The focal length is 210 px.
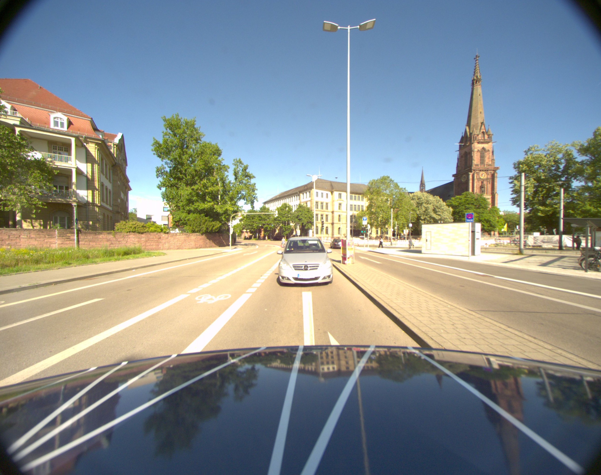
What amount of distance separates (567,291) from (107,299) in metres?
14.3

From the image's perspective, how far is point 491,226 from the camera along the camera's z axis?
75.6 m

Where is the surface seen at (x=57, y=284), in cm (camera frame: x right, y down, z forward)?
(-943, 171, 815)

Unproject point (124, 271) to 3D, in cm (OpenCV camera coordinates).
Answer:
(-929, 166, 1108)

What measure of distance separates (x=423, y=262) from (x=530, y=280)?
19.0ft

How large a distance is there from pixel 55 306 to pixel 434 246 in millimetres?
23166

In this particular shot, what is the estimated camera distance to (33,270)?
9.92m

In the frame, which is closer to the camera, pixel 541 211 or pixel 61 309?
pixel 61 309

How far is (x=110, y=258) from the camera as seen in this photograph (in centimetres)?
1531

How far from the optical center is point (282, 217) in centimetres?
7782

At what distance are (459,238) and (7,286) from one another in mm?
25828

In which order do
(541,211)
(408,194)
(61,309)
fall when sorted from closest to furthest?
(61,309) → (541,211) → (408,194)

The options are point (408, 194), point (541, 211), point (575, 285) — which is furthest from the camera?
point (408, 194)

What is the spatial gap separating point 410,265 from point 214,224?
28.1 m

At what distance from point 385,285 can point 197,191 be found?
32.4 m

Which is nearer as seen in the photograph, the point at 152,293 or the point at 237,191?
the point at 152,293

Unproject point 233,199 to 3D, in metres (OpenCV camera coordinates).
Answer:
(-12.08, -7.18, 37.44)

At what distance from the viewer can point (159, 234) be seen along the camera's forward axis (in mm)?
25594

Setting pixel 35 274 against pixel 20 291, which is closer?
pixel 20 291

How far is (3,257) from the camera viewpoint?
10537 millimetres

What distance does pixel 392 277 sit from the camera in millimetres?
8569

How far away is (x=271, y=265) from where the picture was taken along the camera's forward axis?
13.2m

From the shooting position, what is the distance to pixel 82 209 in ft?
95.4
